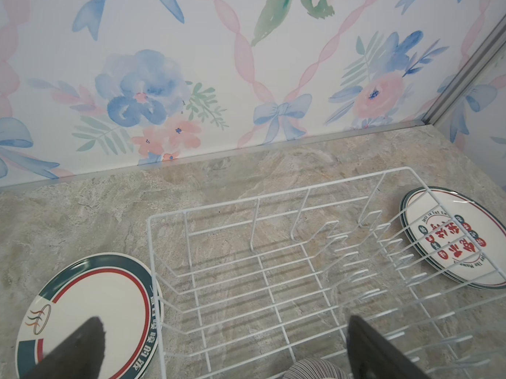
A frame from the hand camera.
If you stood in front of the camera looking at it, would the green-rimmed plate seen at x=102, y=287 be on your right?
Yes

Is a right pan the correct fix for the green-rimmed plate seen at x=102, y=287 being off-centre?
No

